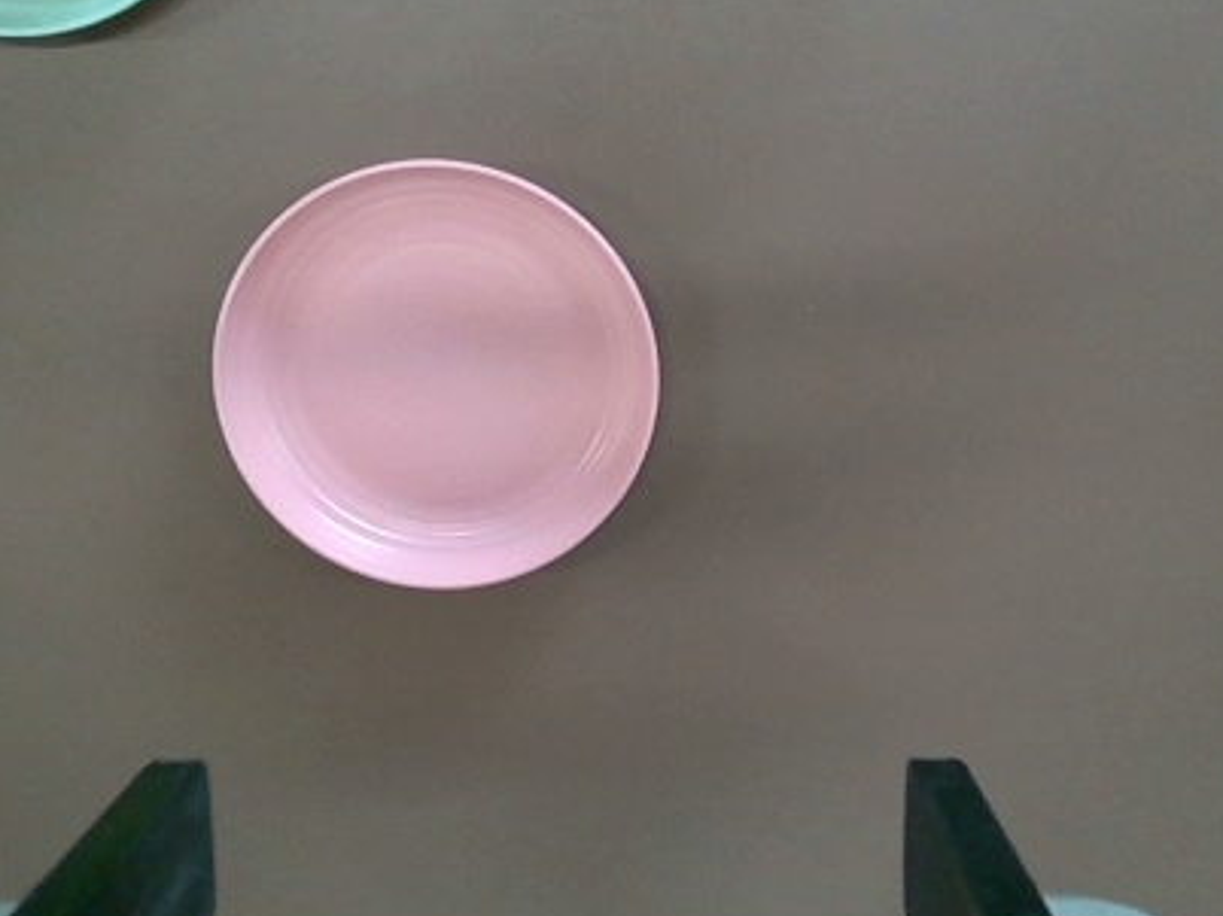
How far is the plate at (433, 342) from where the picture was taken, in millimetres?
547 millimetres
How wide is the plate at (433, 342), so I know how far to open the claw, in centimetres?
19.8 centimetres
